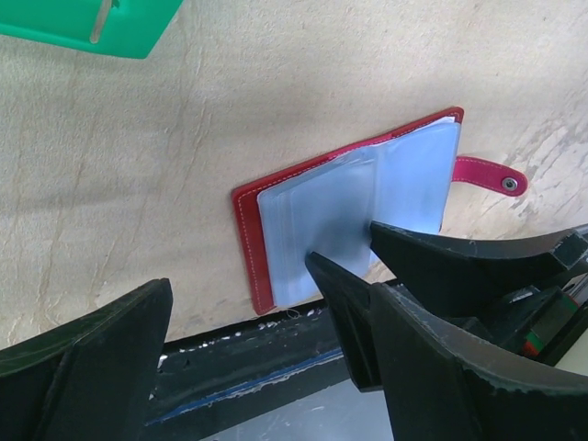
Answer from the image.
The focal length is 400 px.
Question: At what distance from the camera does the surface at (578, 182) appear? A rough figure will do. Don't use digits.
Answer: Four hundred twenty-two millimetres.

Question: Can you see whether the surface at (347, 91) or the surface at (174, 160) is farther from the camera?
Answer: The surface at (347, 91).

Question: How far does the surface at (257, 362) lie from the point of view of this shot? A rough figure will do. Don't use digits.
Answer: Two hundred ninety-four millimetres.

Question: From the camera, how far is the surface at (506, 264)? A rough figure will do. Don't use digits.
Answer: One hundred seventy-five millimetres.

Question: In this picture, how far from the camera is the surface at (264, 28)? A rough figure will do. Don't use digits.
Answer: One hundred sixty-three millimetres.

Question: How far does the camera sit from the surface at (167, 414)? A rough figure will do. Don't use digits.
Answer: Two hundred sixty-eight millimetres.

